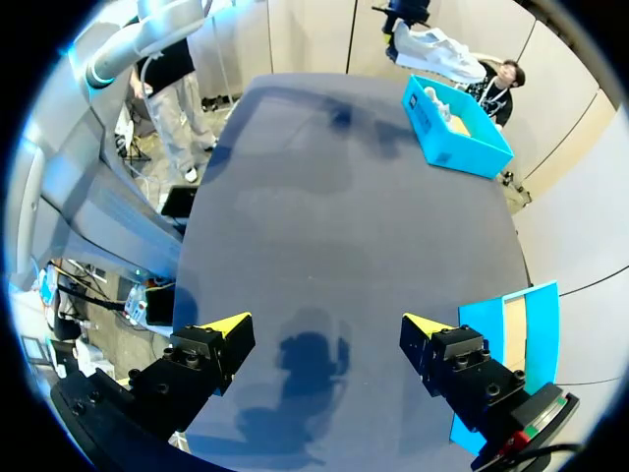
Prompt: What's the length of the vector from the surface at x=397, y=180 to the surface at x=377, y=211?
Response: around 11.9 centimeters

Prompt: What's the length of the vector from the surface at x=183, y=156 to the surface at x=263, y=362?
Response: around 151.0 centimeters

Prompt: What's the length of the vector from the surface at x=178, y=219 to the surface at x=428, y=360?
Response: around 118.4 centimeters

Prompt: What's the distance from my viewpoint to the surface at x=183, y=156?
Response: around 115.4 centimeters

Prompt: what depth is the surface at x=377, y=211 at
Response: around 46.4 centimeters

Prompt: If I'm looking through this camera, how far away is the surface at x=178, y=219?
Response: around 89.0 centimeters

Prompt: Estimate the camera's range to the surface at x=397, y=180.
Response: around 50.3 centimeters

